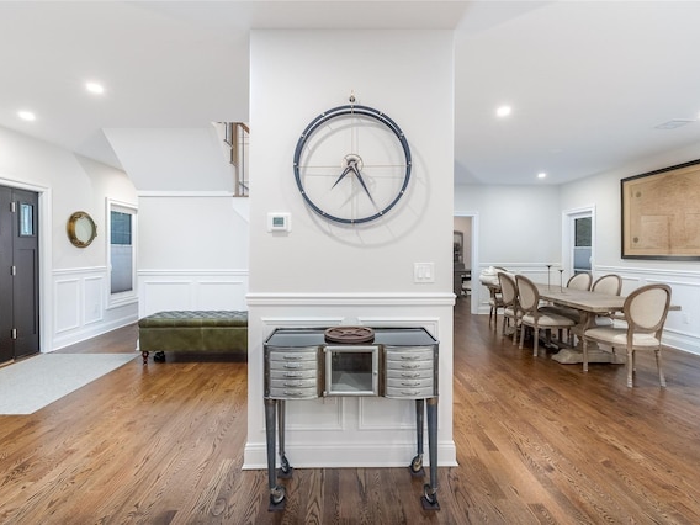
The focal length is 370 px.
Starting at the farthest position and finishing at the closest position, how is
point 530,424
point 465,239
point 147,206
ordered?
point 465,239
point 147,206
point 530,424

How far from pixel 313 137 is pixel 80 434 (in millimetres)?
2580

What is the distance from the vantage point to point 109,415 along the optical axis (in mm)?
2866

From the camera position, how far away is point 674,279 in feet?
15.9

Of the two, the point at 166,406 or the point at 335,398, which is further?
the point at 166,406

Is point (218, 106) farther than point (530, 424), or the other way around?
point (218, 106)

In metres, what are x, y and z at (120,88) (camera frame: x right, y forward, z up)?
(-1.89, 3.04, 1.43)

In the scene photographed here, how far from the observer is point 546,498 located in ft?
6.27

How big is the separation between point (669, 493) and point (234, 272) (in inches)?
188

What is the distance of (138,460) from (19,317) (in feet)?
10.8

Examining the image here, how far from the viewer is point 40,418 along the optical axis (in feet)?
9.24

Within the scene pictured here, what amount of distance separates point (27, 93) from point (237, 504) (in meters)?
3.69

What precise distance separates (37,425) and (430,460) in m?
2.82

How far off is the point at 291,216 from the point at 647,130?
13.9 ft

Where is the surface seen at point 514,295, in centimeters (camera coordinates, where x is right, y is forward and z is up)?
(224, 503, -44)

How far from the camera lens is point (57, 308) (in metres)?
4.76

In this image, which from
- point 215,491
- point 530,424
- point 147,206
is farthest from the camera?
point 147,206

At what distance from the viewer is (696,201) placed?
14.8 feet

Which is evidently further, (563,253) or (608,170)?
(563,253)

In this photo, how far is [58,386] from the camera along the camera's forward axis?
3.47 metres

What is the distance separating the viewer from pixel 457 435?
2551 mm

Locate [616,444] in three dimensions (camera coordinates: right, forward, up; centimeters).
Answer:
(175, 242, -119)

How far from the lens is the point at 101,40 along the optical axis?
2.36m
